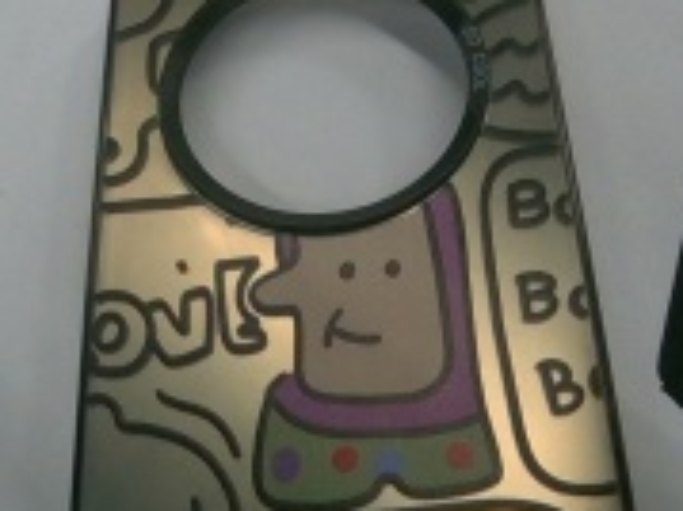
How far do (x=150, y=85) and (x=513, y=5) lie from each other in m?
0.065

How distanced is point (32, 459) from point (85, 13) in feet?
0.294

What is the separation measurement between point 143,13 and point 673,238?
0.328 ft

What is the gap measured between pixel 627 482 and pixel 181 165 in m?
0.082

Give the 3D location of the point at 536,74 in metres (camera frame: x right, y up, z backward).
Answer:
(0.032, 0.030, -0.143)

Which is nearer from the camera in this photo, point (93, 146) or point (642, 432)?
point (642, 432)

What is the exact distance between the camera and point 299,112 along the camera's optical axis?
0.151 meters

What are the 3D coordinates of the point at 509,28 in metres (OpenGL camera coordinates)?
(0.029, 0.039, -0.147)

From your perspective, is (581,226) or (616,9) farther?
(616,9)

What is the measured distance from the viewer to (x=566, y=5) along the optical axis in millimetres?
156

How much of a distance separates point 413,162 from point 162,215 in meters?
0.044

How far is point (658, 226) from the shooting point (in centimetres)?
13.8

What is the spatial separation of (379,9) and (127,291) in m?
0.073

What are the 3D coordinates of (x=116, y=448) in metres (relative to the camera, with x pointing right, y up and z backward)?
(-0.033, -0.029, -0.119)

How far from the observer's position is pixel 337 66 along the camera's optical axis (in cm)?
15.4

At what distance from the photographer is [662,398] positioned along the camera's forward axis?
12.7 cm

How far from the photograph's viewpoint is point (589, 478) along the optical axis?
0.116 metres

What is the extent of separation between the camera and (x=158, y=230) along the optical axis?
5.25 inches

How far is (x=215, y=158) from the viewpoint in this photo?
0.486ft

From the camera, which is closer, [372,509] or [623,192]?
[372,509]

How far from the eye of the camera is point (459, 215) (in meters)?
0.132
